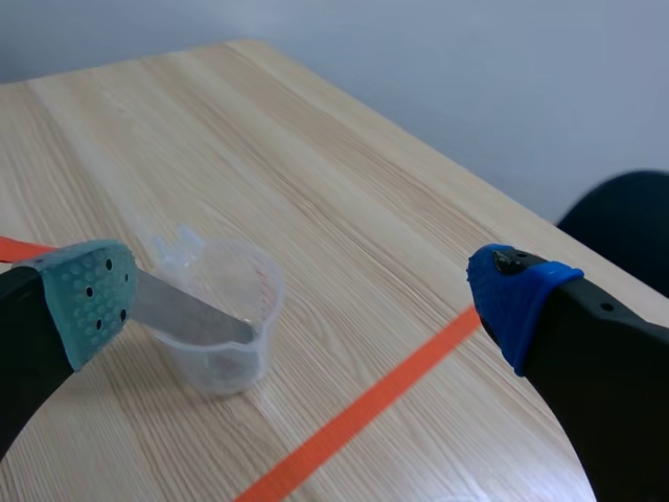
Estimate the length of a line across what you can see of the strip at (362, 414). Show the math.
Physical size ≈ 1.9 cm
Edge pixels: (352, 402), (369, 422)
Size in pixels = √((369 - 352)² + (422 - 402)²) = 26 px
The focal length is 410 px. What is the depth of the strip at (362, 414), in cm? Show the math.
Depth = focal length × physical size / size in pixels = 410 × 1.9 / 26 = 30.0 cm
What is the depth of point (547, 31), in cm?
80.2
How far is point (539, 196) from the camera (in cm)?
111.3
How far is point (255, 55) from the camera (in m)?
0.719
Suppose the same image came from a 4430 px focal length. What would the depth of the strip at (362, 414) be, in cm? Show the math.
Depth = focal length × physical size / size in pixels = 4430 × 1.9 / 26 = 323.7 cm
